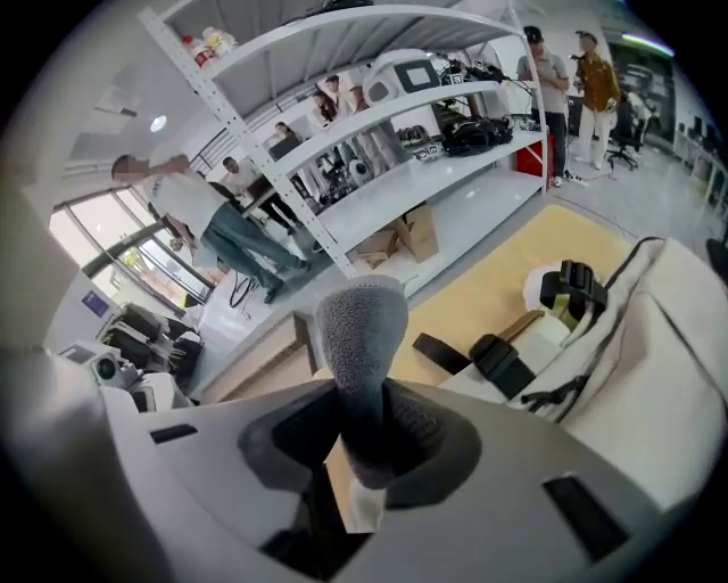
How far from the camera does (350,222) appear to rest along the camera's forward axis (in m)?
0.781

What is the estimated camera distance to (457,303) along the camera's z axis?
23.8 cm

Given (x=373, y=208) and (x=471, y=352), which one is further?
(x=373, y=208)

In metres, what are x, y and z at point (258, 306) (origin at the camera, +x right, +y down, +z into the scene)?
(-1.079, 0.127, 1.626)

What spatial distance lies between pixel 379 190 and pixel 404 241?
391mm

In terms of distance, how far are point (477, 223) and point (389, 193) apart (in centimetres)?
71.1

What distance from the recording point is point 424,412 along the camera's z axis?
66mm

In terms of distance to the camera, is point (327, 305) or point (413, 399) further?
point (327, 305)

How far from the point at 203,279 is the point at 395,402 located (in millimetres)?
6027

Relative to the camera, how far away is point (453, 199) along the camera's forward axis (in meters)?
1.305

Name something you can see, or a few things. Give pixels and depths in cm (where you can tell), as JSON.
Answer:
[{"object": "cream backpack", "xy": [671, 377]}, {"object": "upright grey cloth", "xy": [362, 325], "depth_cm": 10.0}]

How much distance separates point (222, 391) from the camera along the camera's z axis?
1268 mm

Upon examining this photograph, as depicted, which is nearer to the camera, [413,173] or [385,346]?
[385,346]

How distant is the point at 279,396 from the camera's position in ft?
0.238

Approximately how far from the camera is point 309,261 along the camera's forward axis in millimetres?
1655

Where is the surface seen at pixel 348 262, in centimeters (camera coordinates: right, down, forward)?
(-6.2, -14.1, 74.2)

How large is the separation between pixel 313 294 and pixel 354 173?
77.45 inches

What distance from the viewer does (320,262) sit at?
1533 millimetres
